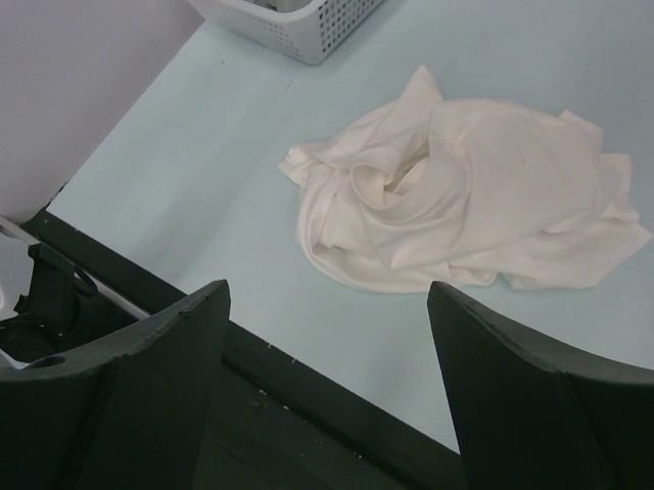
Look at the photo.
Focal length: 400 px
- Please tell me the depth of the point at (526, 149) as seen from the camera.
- about 33.8 cm
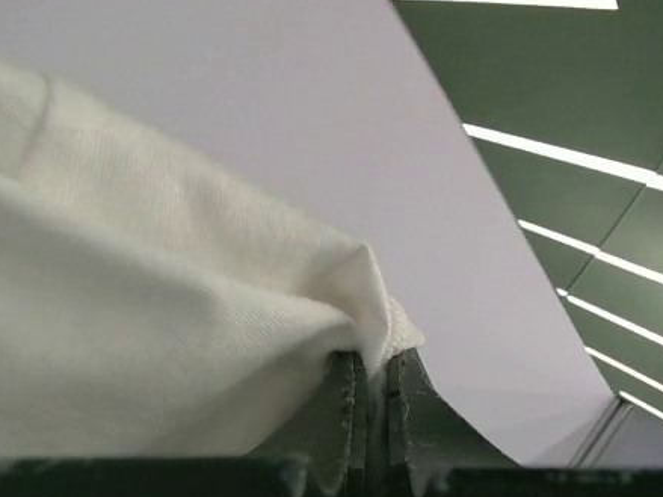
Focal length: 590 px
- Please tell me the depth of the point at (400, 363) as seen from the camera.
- about 12.0 cm
